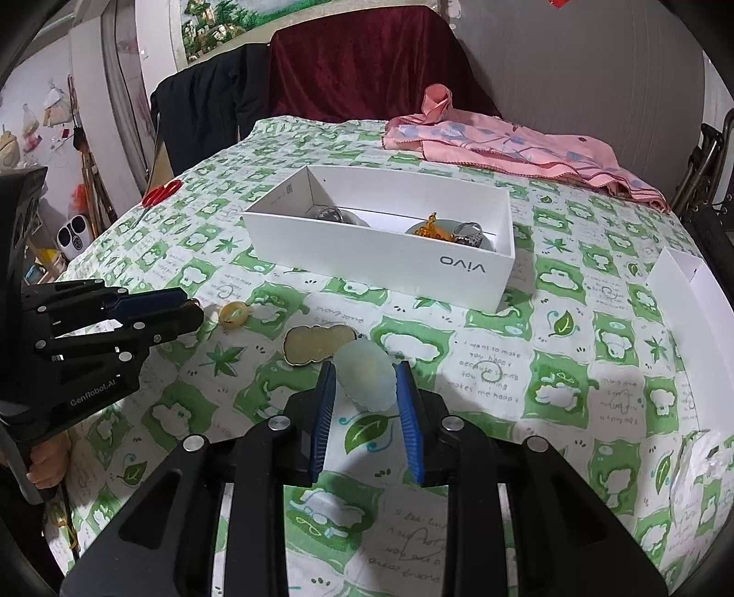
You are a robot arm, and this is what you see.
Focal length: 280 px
I want to know how far the spot at (463, 193) is from the camera.
A. 20 centimeters B. 31 centimeters C. 47 centimeters
A
Distance, the spot at (287, 360) to the spot at (463, 193)?
A. 18 centimeters B. 8 centimeters C. 4 centimeters
A
If I drew a straight line from the spot at (346, 463) to the spot at (255, 78), how long would it be?
A. 56 centimeters B. 172 centimeters C. 98 centimeters
C
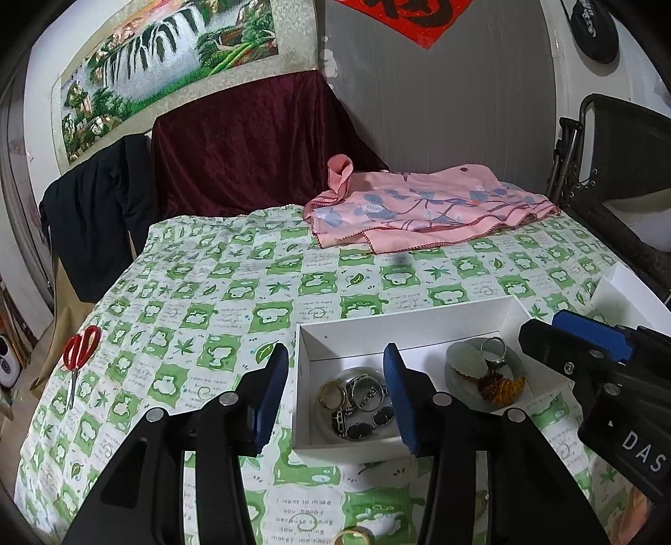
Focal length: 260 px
I want to know how far the spot at (518, 393) is from the camera.
A. 12 centimeters B. 4 centimeters C. 7 centimeters
A
Distance, the spot at (505, 216) to the spot at (460, 84)?
A. 46 centimeters B. 74 centimeters C. 118 centimeters D. 29 centimeters
A
If I drew a straight line from the spot at (518, 393) to the spot at (534, 308), how long would it be?
A. 15 centimeters B. 29 centimeters
A
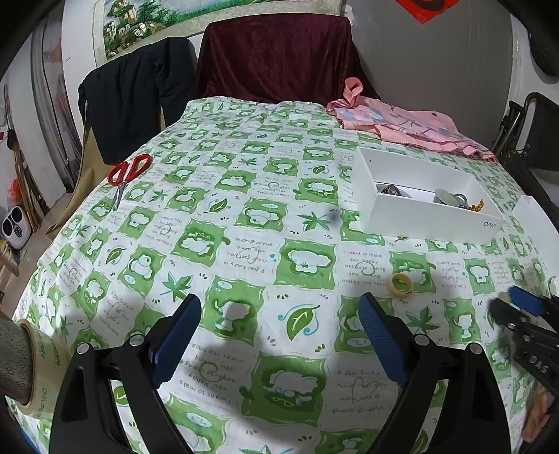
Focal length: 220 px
I want to know how far the spot at (363, 384) is from the camera.
A. 19 centimeters B. 10 centimeters C. 35 centimeters D. 5 centimeters
B
Distance, the spot at (293, 263) to the spot at (274, 146)?
A. 10 centimeters B. 5 centimeters C. 22 centimeters D. 45 centimeters
C
If I drew a straight line from the spot at (309, 176) to the spot at (220, 276), how long would it be?
A. 27 centimeters B. 16 centimeters C. 9 centimeters D. 5 centimeters
B
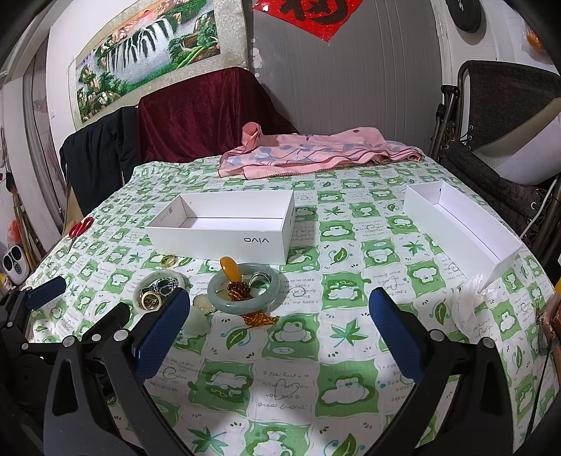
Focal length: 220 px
I want to know how far the spot at (286, 394) is from the camera.
A. 23 centimeters B. 45 centimeters C. 12 centimeters
C
Distance, the spot at (273, 156) to the spot at (306, 50)?
A. 49 centimeters B. 92 centimeters
A
If I drew a straight line from the spot at (322, 266) to the spot at (348, 180), how long would it be?
A. 55 centimeters B. 23 centimeters C. 36 centimeters
B
